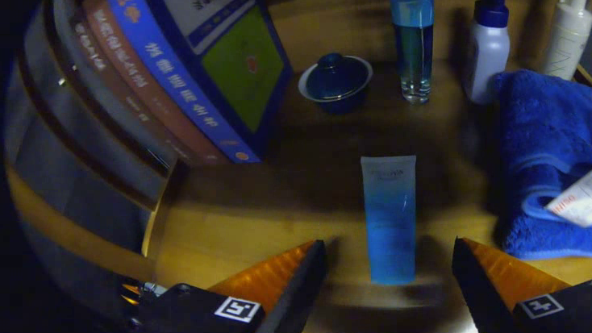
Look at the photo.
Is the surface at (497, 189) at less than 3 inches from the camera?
No.
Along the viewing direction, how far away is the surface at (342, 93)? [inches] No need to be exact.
9 inches.
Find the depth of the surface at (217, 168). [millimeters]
296 millimeters.
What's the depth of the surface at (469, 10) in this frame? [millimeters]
194 millimeters.
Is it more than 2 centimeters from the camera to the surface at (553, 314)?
Yes.
